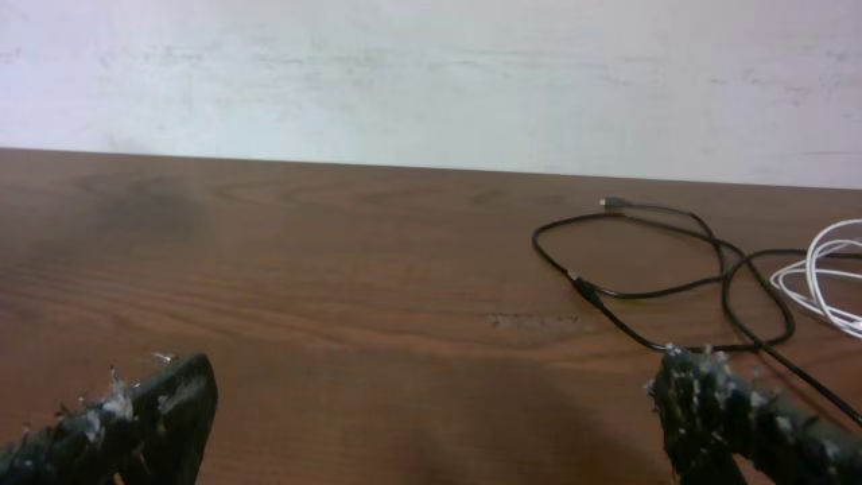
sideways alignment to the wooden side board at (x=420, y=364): left by 0.6 cm
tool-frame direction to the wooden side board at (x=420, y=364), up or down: down
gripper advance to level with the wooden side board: 18.0 cm
